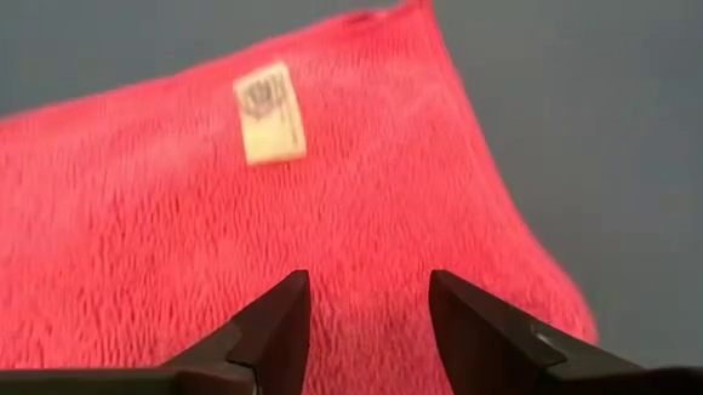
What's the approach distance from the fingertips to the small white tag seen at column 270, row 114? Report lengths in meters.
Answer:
~0.054m
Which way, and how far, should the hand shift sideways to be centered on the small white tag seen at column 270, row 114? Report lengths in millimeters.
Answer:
34mm to the left
